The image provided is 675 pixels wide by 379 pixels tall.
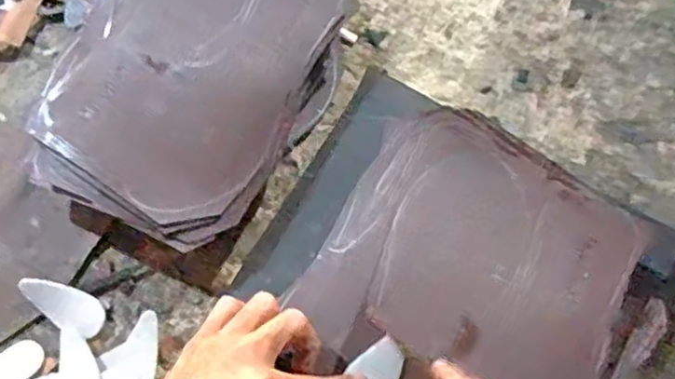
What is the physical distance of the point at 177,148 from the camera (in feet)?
1.718

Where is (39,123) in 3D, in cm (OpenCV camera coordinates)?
(-22.8, -5.1, 50.9)

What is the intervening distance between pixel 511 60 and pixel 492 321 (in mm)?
252

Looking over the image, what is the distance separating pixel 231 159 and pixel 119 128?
8.9 cm

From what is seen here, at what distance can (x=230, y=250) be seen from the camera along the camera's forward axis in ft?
1.837

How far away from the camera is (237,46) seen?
21.44 inches

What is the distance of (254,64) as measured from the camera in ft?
1.786

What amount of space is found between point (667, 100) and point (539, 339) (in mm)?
274

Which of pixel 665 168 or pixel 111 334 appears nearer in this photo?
pixel 111 334

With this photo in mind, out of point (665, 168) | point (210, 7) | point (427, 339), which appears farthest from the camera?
point (665, 168)

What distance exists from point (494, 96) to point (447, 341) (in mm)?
240

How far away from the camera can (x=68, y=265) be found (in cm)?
53.6

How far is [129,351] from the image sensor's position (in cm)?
51.2

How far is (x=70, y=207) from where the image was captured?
55.5 cm

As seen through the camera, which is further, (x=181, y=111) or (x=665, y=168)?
(x=665, y=168)

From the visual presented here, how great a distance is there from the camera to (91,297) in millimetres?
530

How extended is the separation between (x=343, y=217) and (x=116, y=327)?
0.648 ft

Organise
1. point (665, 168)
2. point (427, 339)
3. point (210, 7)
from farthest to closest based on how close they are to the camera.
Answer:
1. point (665, 168)
2. point (210, 7)
3. point (427, 339)

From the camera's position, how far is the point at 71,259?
53.9 cm

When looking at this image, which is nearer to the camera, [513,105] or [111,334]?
[111,334]

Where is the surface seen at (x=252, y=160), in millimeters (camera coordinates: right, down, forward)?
(-67, -23, 534)

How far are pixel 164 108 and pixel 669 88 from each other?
0.441 metres

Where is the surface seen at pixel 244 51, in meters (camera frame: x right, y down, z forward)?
(-0.075, -0.111, 0.545)
